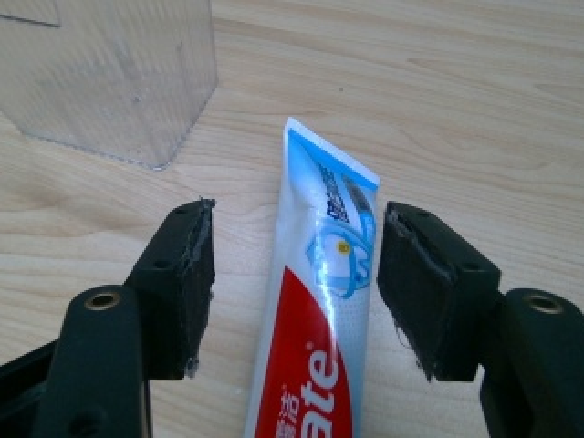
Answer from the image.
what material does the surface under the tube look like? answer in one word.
wood

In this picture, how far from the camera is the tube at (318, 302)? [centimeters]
The depth is 13.6 cm.

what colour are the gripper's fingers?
the gripper's fingers are black.

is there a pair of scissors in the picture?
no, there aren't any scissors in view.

